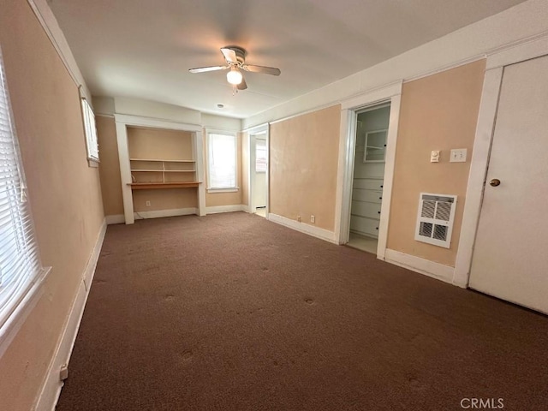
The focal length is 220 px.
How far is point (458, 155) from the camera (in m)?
2.139
